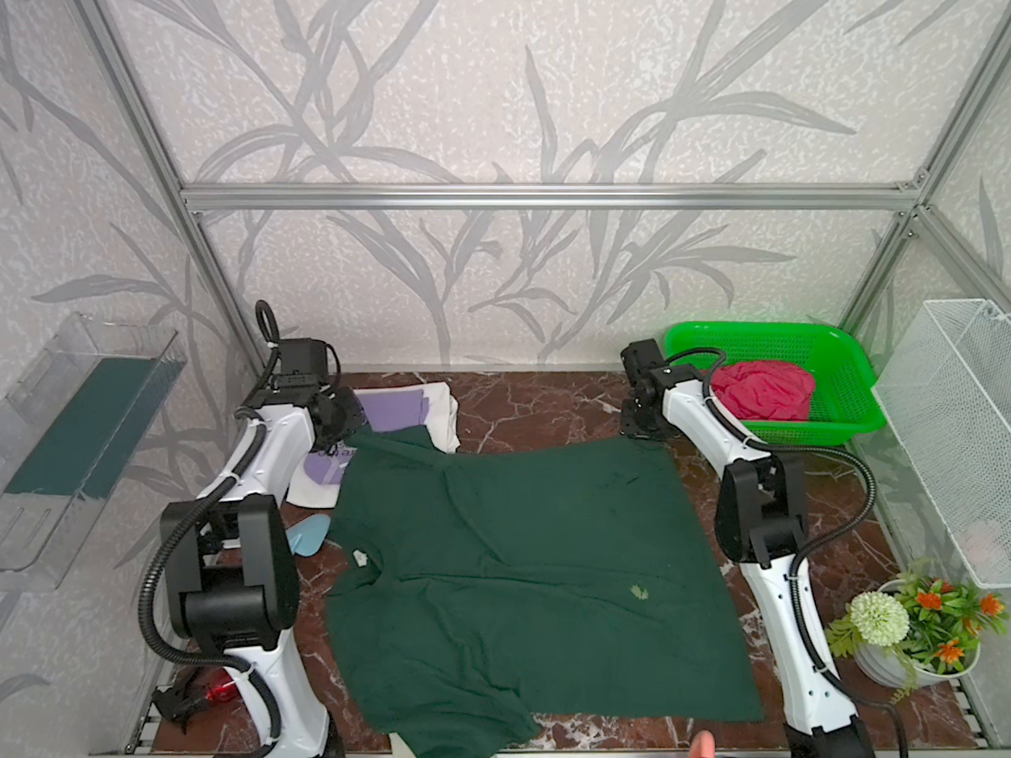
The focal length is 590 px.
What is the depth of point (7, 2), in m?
0.67
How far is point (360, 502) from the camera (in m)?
1.01
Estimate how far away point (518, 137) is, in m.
0.93
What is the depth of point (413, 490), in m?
1.02
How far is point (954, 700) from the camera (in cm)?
82.8
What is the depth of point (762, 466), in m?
0.72
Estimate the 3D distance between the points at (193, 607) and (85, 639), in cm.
42.5
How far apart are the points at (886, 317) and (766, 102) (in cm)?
47.4
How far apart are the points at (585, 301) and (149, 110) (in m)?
0.77
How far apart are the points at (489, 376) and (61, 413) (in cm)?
72.0
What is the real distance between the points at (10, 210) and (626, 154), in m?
0.82
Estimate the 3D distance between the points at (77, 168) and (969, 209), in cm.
127.0
